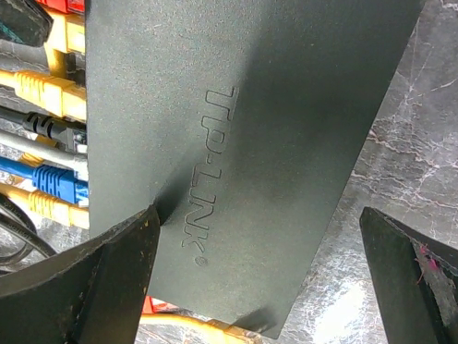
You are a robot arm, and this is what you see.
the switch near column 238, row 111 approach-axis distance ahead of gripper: 1.3 cm
